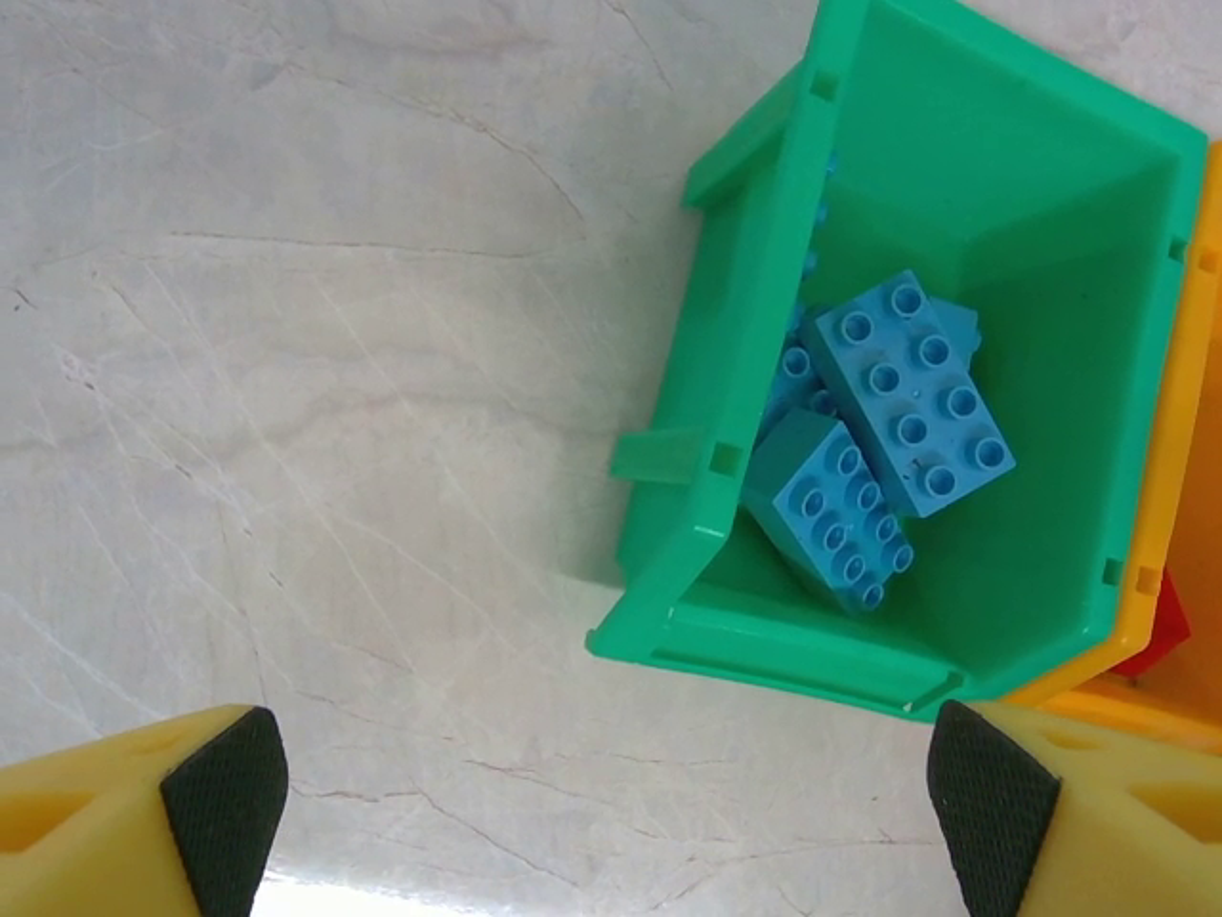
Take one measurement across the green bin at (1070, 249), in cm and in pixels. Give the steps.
Physical span: about 14.2 cm
Edge pixels: (681, 309), (1192, 413)
Span in pixels = sqrt((1192 - 681)^2 + (413 - 309)^2) = 521 px
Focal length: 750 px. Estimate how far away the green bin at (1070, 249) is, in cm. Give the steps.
Depth = focal length * physical span / span in pixels = 750 * 14.2 / 521 = 20.4 cm
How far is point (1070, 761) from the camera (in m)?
0.072
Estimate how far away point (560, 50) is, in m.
0.235
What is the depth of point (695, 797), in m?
0.245
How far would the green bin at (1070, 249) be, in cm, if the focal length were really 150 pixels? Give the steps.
Depth = focal length * physical span / span in pixels = 150 * 14.2 / 521 = 4.1 cm
